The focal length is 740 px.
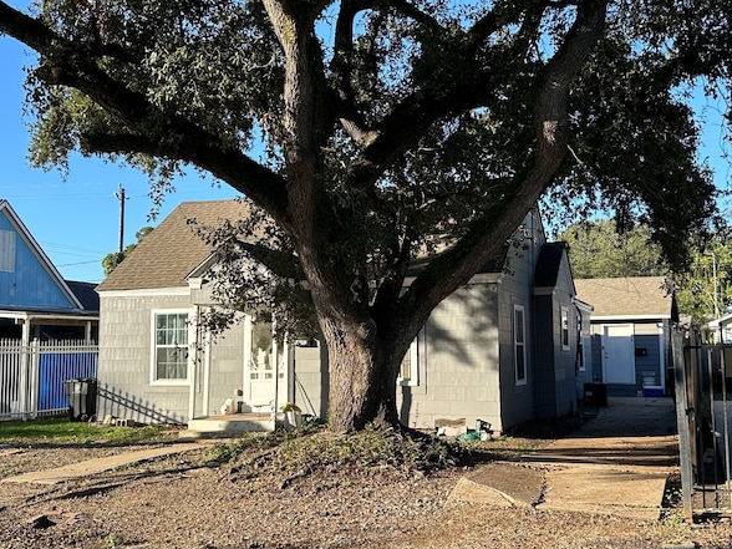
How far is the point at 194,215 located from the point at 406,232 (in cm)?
1095

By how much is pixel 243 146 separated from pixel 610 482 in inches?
292

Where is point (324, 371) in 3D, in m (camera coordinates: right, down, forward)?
(-0.87, 2.03, 15.46)

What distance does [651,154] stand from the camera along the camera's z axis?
10.4 meters

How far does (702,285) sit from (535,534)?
157ft

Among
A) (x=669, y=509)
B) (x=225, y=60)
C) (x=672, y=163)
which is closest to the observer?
(x=669, y=509)

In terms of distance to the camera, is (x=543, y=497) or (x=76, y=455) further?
(x=76, y=455)

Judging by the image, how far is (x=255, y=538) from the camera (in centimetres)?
691

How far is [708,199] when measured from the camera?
1180 cm

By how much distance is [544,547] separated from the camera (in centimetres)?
622

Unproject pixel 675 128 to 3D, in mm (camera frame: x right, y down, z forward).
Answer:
(4664, -2196, 11065)

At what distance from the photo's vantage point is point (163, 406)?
679 inches

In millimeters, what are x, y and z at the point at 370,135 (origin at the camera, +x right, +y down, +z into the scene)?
(64, -2037, 10784)

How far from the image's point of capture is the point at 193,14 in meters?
10.5

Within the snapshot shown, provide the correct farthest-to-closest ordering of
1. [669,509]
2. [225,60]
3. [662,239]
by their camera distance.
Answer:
[662,239] → [225,60] → [669,509]

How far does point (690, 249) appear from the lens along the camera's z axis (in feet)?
44.5

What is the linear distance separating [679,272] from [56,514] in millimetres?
10383

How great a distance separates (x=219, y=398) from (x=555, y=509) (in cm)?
1035

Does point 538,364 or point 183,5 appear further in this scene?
point 538,364

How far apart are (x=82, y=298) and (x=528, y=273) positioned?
1762 centimetres

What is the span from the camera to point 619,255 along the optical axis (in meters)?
50.7

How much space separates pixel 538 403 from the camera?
17220 mm

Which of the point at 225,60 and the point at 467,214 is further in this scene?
the point at 467,214
